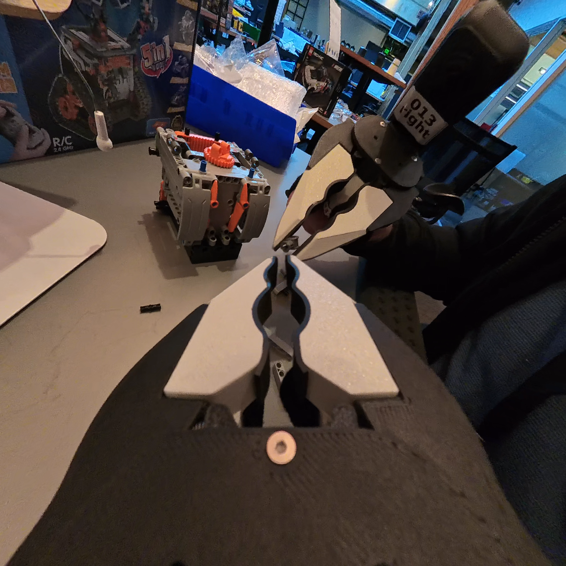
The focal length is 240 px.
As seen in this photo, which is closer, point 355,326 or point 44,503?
point 355,326

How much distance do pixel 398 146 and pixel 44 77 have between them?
0.352 metres

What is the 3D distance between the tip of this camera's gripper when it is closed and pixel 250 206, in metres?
0.114

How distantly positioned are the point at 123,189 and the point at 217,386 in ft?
1.077

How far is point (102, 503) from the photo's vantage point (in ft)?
0.137

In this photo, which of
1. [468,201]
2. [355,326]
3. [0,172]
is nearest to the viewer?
[355,326]

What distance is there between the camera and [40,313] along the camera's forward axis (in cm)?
17.6

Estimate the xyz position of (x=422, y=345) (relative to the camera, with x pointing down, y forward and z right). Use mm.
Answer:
(79, 297, 175)

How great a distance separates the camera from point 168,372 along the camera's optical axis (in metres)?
0.069

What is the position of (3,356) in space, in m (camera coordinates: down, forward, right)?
(0.047, 0.153, -0.179)

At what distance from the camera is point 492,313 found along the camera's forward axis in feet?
0.833

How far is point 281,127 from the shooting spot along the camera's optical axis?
0.470 metres

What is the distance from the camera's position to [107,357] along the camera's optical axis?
0.573 feet

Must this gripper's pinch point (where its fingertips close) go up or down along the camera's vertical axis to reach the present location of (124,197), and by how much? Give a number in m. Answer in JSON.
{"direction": "up", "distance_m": 0.089}

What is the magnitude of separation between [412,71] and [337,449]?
6.404m

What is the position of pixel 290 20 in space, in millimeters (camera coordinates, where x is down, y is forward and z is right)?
(-5307, 4800, 152)

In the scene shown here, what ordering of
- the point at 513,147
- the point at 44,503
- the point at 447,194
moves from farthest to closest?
the point at 513,147 > the point at 447,194 > the point at 44,503

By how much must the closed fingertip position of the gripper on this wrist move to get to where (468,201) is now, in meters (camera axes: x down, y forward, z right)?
(-1.211, 3.422, 2.792)

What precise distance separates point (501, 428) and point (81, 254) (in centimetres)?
39.1

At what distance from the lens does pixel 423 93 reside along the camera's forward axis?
17.3 cm

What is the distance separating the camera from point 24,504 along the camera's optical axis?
0.120 metres

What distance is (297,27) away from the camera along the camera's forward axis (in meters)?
4.748

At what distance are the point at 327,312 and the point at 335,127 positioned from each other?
17.4 centimetres

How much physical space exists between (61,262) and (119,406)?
212mm

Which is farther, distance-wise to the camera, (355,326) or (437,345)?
(437,345)

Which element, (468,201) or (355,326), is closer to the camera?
(355,326)

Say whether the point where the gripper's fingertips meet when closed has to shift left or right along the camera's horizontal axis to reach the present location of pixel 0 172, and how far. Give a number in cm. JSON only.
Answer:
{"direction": "left", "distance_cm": 28.8}
